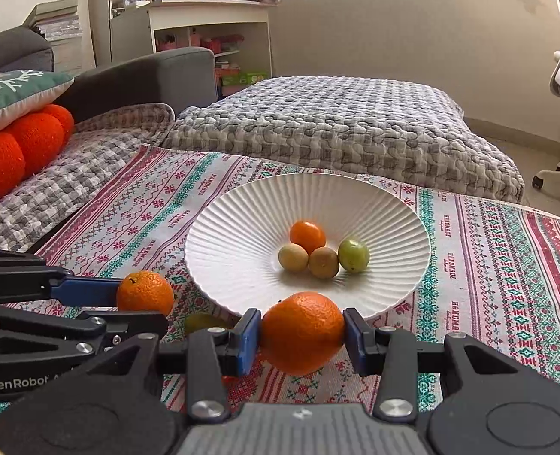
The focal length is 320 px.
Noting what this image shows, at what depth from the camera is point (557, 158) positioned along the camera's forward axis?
1352 mm

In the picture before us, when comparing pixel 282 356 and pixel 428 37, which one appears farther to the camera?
pixel 428 37

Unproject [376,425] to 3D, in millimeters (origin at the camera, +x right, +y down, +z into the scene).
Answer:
(17, 35, 47)

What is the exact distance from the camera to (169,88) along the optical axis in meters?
0.557

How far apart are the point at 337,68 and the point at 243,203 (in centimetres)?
172.9

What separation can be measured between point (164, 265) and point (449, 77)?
184.6 centimetres

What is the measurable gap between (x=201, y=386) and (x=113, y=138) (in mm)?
585

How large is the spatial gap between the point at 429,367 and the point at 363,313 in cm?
11.2

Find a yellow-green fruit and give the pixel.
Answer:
[201, 322]

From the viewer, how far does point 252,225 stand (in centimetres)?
31.6

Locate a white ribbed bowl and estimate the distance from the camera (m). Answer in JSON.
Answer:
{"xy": [227, 229], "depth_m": 0.302}

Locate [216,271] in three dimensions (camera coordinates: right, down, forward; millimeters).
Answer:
(-51, 35, 252)

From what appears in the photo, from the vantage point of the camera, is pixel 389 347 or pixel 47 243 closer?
pixel 389 347

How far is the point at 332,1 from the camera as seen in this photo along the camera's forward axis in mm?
1508

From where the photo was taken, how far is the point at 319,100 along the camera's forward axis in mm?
559

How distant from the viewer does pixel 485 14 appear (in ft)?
3.927

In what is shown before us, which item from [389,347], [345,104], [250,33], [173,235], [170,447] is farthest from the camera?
[250,33]

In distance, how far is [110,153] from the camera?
0.486 meters

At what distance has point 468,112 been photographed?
1.554 m
